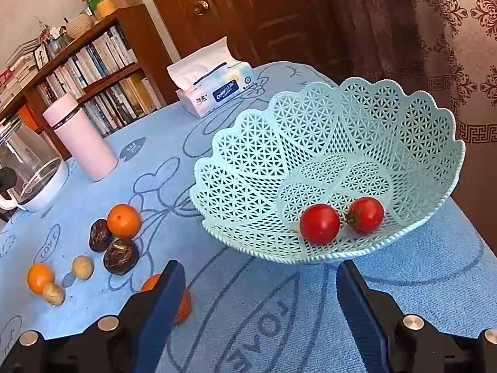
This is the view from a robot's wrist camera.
If a gripper meant to grasp the leftmost of the smaller red tomato located at [320, 222] or the orange located at [123, 220] in the image slipped onto the other one, which did it end up grasping? Return JSON.
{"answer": "the smaller red tomato"}

Of the orange located at [123, 220] and the smaller red tomato located at [320, 222], how many sit further left in the photo than the smaller red tomato located at [320, 222]: one or none? Return JSON.
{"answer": "one"}

